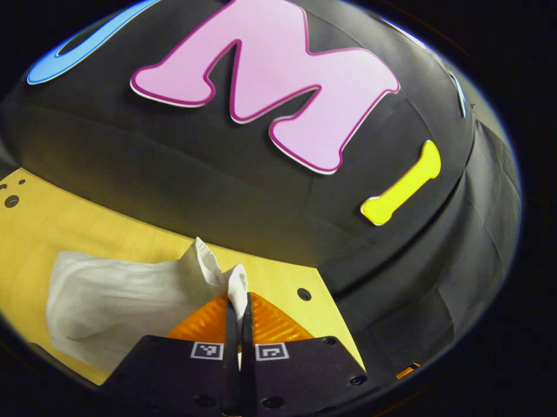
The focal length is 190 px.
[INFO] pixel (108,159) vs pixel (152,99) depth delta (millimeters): 38
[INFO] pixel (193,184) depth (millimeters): 285
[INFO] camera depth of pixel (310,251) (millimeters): 505
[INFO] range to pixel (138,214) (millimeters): 307
